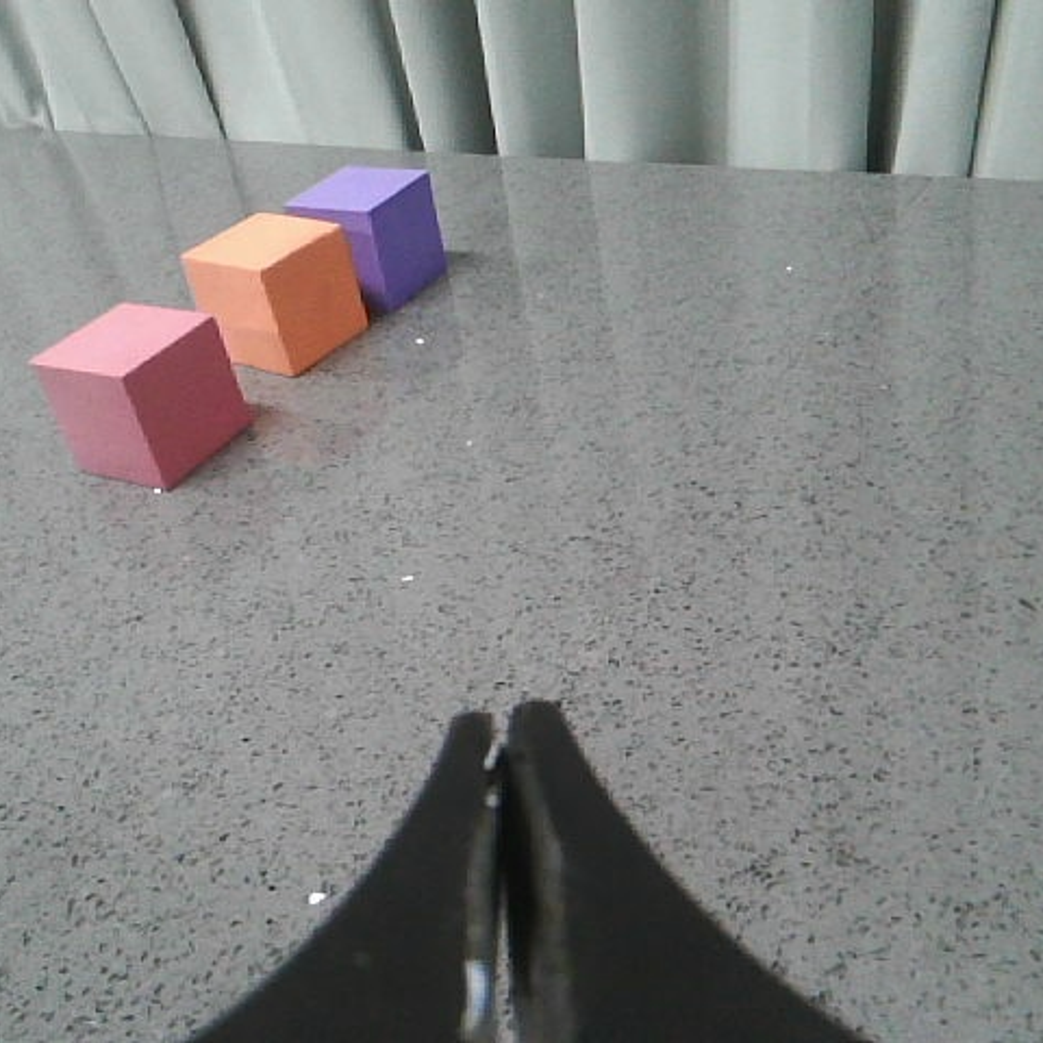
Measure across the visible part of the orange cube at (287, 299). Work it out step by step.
Actual span ≈ 8.4 cm
Endpoints: (244, 222), (320, 358)
Apparent span = √((320 − 244)² + (358 − 222)²) = 156 px
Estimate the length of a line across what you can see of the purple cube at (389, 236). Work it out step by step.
Actual span ≈ 7.9 cm
Endpoints: (341, 171), (425, 284)
Apparent span = √((425 − 341)² + (284 − 171)²) = 141 px
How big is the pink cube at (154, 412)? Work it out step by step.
Actual span ≈ 8.6 cm
Endpoints: (109, 311), (183, 476)
Apparent span = √((183 − 109)² + (476 − 311)²) = 181 px
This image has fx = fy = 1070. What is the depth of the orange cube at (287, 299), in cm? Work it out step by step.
Distance = focal length × actual span ÷ apparent span = 1070 × 8.4 ÷ 156 = 57.6 cm
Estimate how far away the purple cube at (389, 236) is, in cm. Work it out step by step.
Distance = focal length × actual span ÷ apparent span = 1070 × 7.9 ÷ 141 = 60.0 cm
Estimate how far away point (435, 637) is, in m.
0.38
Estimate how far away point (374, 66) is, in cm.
82.0
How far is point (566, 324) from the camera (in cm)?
55.5
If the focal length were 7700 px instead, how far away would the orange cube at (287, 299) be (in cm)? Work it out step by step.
Distance = focal length × actual span ÷ apparent span = 7700 × 8.4 ÷ 156 = 414.6 cm
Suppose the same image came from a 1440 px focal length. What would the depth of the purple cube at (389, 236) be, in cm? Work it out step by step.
Distance = focal length × actual span ÷ apparent span = 1440 × 7.9 ÷ 141 = 80.7 cm
